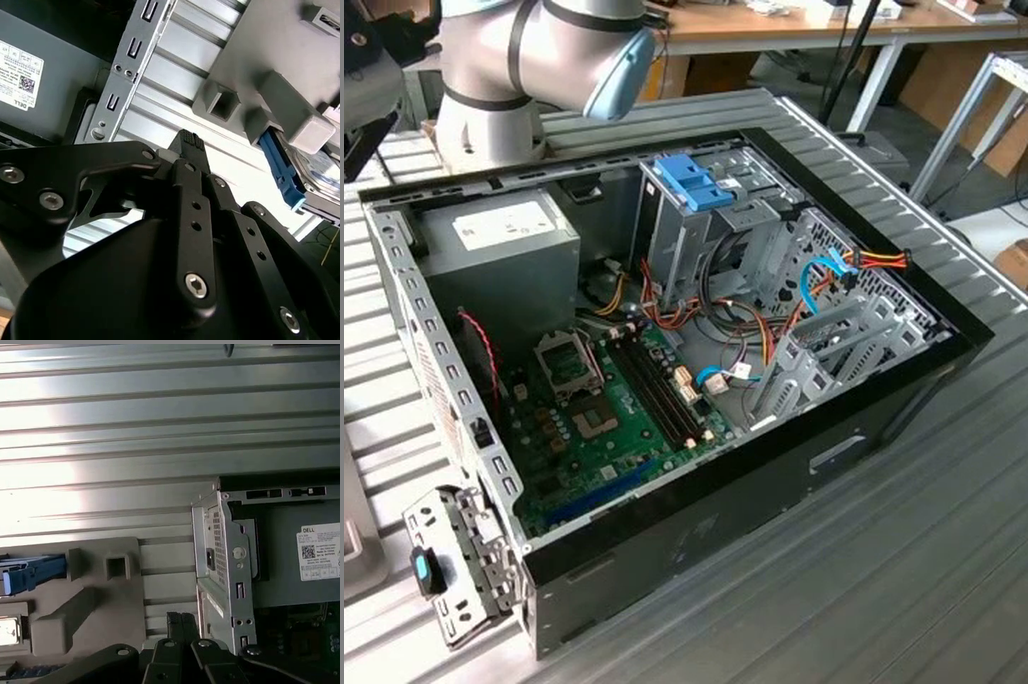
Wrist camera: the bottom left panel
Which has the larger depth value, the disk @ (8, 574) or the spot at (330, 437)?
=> The spot at (330, 437), by depth.
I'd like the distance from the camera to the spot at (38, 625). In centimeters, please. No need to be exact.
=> It's roughly 22 centimeters from the lens.
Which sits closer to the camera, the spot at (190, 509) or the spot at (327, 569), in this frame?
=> The spot at (327, 569) sits closer.
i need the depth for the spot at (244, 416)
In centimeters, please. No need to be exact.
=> About 39 centimeters from the camera.
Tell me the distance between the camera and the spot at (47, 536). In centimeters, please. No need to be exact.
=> 37 centimeters from the camera.
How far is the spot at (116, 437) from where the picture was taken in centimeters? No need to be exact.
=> It's 38 centimeters away.
